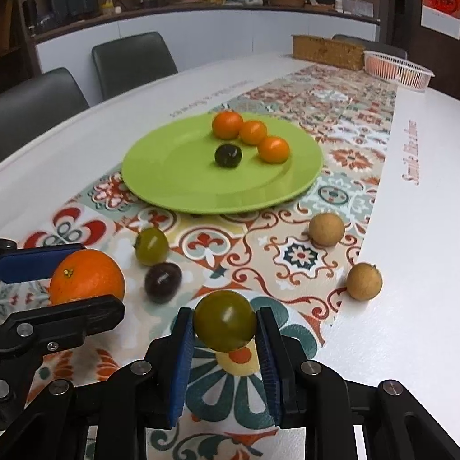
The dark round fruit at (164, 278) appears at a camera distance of 176 millimetres.
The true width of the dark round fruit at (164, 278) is 23 millimetres.
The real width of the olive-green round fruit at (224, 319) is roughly 26 millimetres.
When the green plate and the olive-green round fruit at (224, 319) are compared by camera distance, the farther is the green plate.
